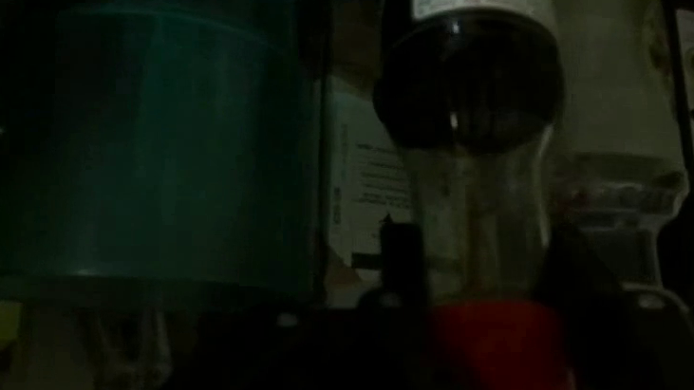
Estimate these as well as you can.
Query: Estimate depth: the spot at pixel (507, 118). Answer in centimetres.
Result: It's roughly 16.3 centimetres from the lens.
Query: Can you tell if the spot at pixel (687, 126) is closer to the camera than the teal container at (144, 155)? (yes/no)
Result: No
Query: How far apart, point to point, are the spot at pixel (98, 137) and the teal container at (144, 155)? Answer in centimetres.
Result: roughly 1.0 centimetres
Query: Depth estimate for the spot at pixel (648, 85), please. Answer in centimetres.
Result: Estimated at 20.7 centimetres.
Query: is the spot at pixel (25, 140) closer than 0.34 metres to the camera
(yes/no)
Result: Yes
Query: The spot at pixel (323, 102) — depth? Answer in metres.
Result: 0.243 metres or so.
